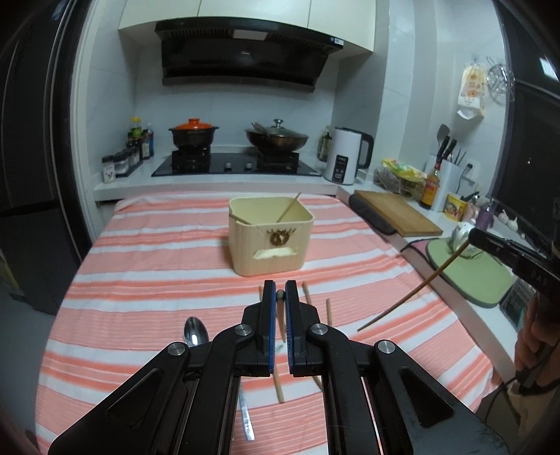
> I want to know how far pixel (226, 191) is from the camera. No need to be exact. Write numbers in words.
Seventy-eight centimetres
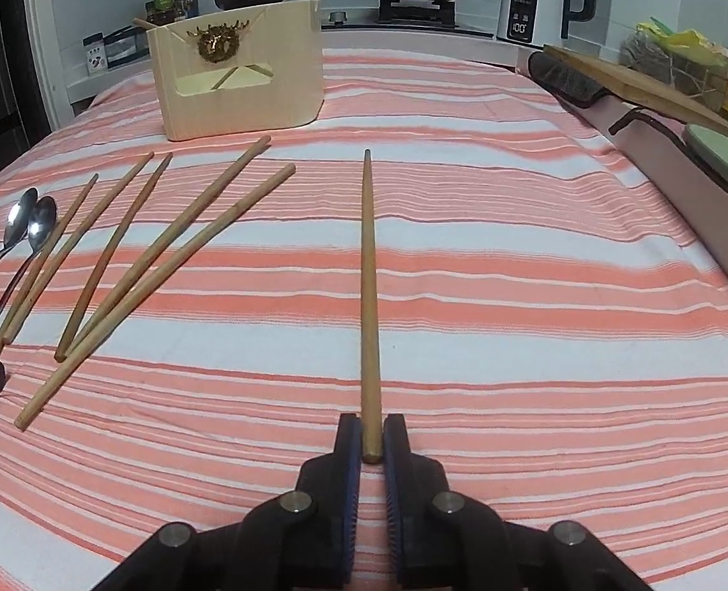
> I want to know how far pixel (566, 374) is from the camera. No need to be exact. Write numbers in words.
Fourteen centimetres
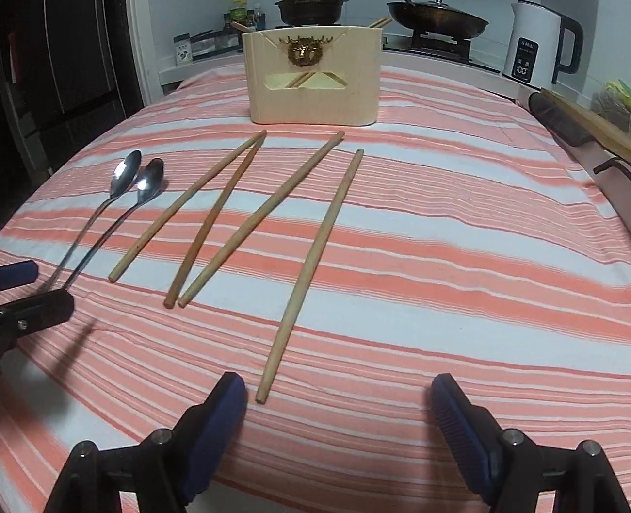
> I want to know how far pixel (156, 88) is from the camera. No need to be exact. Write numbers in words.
Seventy-six centimetres
